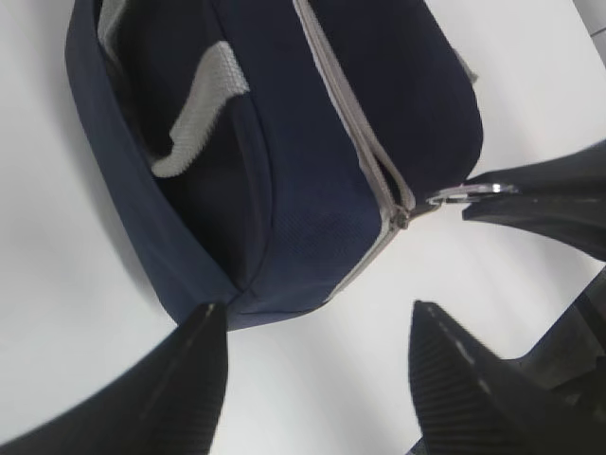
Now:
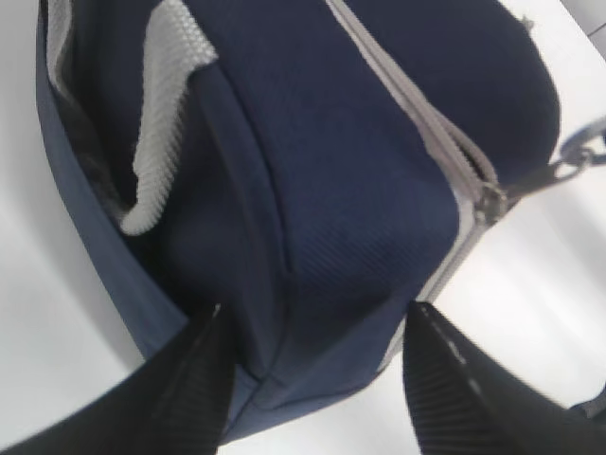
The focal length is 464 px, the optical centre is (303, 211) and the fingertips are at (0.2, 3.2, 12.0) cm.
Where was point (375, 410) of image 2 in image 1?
[317, 330]
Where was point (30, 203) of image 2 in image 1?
[47, 112]
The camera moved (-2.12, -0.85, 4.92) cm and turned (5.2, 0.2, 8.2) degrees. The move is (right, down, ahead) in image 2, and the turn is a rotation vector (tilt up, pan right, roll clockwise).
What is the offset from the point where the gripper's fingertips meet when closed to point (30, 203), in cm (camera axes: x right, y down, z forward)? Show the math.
Same point in image 1: (47, 112)
Lens distortion: small, but the parallax is too slight for a reliable depth
Estimated depth ≈ 27.2 cm
Right of the camera ≈ -15.8 cm
Down from the camera ≈ -0.5 cm
From the fingertips = (right, down, depth) − fingertips = (-15.8, -0.5, 27.2) − (0.2, 3.2, 12.0) = (-16.0, -3.7, 15.2) cm
Would closing now pinch that exact spot? no
